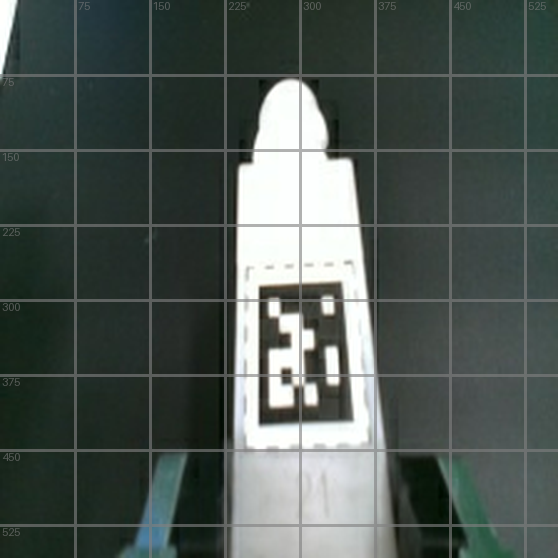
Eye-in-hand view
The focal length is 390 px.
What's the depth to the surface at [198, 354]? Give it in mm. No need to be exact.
119 millimeters

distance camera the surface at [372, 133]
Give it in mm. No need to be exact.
151 millimeters

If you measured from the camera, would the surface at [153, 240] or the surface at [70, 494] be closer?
the surface at [70, 494]

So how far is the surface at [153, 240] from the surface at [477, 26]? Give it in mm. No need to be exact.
146 millimeters

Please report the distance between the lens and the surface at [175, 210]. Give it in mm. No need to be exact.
137 millimeters

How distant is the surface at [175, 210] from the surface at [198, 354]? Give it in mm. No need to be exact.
34 millimeters

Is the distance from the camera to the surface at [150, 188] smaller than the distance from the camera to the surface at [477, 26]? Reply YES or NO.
YES

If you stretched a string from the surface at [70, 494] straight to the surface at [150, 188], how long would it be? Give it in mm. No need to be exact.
62 millimeters

